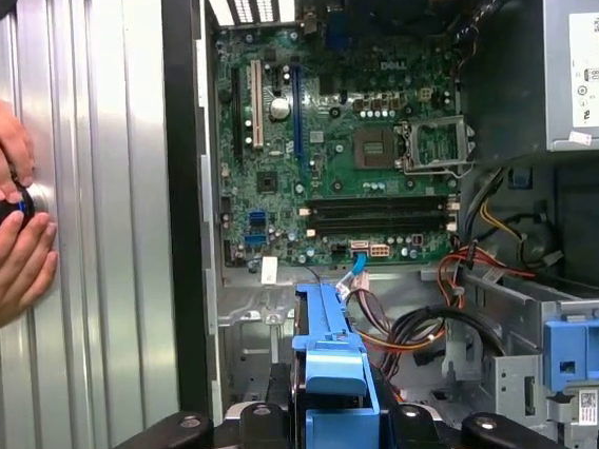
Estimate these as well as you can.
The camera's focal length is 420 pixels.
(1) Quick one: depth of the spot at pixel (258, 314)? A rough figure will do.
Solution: Roughly 29 centimeters
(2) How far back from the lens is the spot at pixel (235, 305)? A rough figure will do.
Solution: Roughly 34 centimeters
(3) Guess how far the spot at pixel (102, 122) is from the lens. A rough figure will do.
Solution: Roughly 44 centimeters
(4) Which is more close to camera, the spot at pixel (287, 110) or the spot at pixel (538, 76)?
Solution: The spot at pixel (538, 76)
